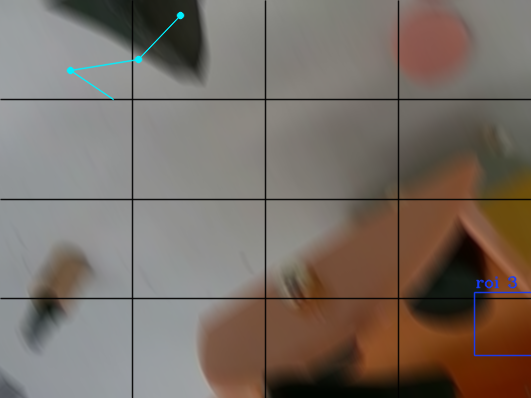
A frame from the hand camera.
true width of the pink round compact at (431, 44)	56 mm
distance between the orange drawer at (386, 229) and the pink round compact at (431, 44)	173 mm
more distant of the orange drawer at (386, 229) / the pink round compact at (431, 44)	the pink round compact
